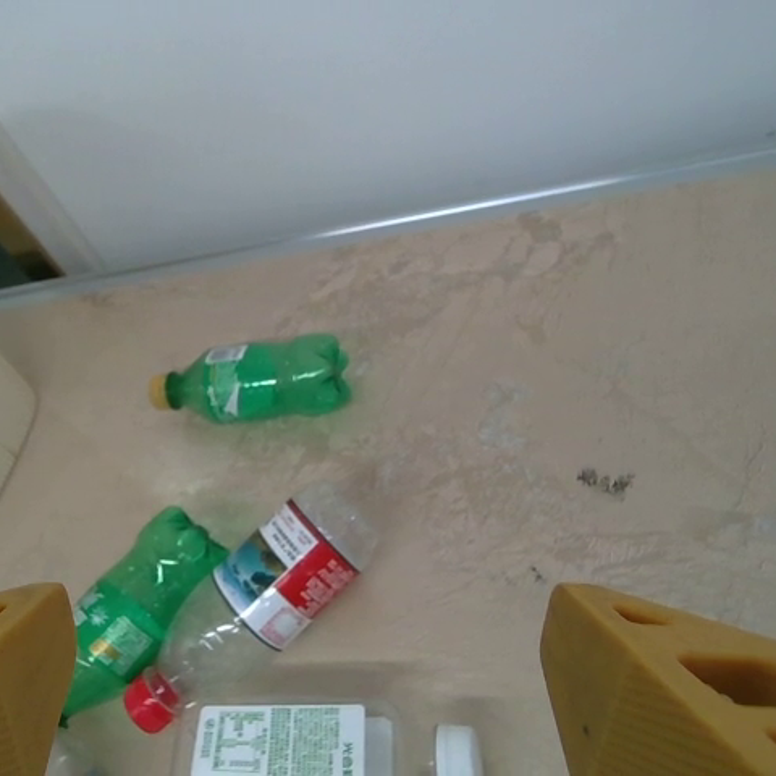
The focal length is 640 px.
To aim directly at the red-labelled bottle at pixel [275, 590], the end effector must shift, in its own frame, down.
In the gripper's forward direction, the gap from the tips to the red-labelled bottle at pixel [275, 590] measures 19.6 cm.
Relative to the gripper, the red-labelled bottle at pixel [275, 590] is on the left.
